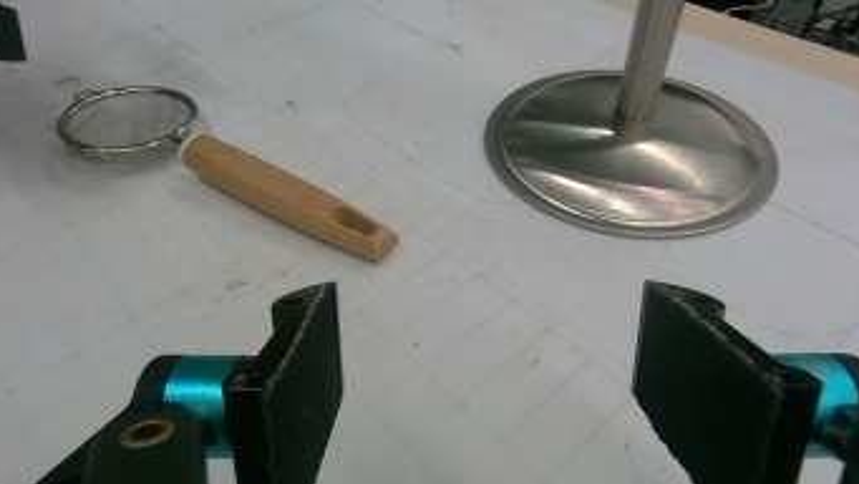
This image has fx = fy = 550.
Is the handle near (270,190)'s width bigger than 1 cm? True or false?
=> true
What's the distance to the handle near (270,190) from the camera position? Answer in a sentence.
=> The camera is separated from the handle near (270,190) by 24.4 cm.
